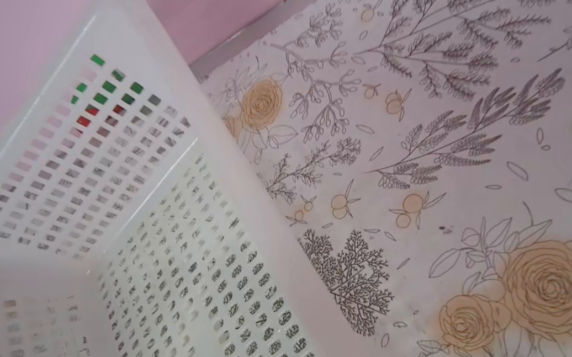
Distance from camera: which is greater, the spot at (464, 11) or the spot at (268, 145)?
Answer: The spot at (268, 145).
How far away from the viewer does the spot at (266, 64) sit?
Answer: 306 mm.
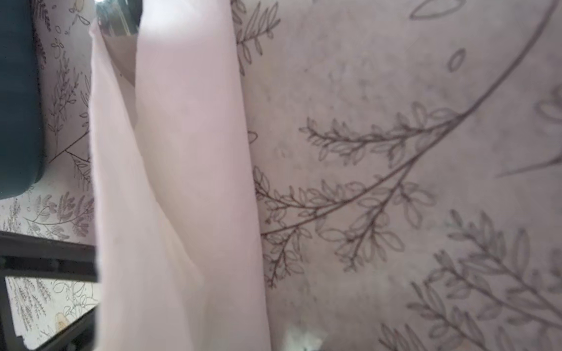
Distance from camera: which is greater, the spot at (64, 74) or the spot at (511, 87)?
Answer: The spot at (64, 74).
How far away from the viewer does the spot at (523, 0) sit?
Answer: 73 mm.
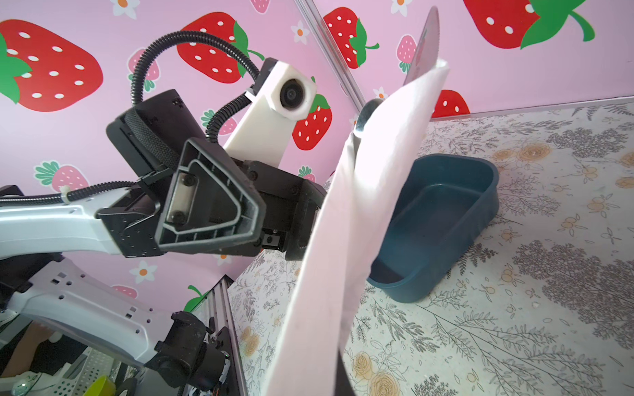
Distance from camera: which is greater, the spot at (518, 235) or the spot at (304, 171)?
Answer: The spot at (304, 171).
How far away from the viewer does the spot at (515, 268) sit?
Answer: 293 mm.
